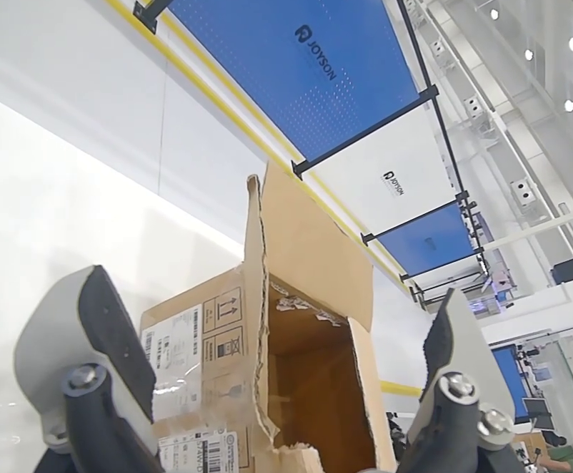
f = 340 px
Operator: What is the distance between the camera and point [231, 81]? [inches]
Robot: ~90.1 in
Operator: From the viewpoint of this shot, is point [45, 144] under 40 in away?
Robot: yep
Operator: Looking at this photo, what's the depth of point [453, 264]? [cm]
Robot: ~492.5 cm
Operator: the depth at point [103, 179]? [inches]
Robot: ~16.9 in
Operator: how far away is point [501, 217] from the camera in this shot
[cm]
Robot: ~731.1 cm
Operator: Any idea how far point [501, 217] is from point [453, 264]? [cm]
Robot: ~331.2 cm
